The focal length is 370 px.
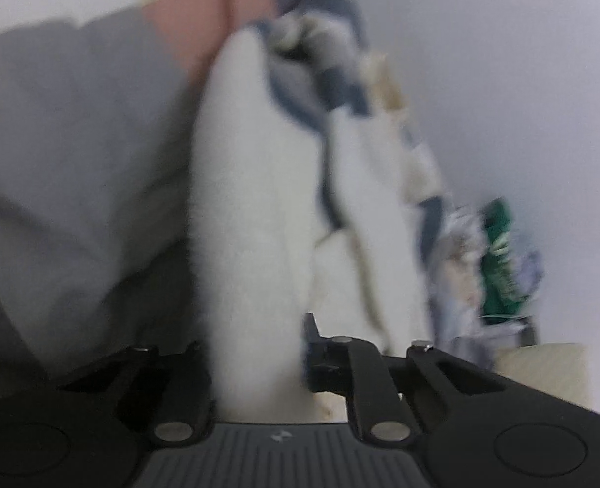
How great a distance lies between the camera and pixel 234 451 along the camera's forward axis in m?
0.055

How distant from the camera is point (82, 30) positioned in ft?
0.433

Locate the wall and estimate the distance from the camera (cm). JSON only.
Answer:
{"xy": [529, 75], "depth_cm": 95.2}

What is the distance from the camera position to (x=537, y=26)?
0.823m

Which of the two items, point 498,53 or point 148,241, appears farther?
point 498,53

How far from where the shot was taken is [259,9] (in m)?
0.289

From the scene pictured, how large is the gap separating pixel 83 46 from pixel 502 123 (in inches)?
52.25

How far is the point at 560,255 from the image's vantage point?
4.510 feet

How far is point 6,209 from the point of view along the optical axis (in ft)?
0.323

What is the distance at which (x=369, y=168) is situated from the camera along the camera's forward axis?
1.196ft

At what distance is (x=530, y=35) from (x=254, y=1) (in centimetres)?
108.0

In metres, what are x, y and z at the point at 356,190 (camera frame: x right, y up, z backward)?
(0.052, 0.049, -0.328)

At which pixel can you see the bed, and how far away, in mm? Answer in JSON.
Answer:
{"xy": [38, 124], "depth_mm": 112}

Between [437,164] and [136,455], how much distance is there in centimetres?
141.6

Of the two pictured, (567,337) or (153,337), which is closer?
(153,337)

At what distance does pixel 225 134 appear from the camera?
15.0cm

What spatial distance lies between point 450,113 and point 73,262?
129.1 centimetres

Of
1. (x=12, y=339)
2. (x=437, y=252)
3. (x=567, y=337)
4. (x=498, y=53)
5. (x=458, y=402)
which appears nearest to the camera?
(x=458, y=402)

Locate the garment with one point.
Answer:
[254, 203]

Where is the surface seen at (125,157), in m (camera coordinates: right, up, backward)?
(-0.082, 0.041, -0.153)
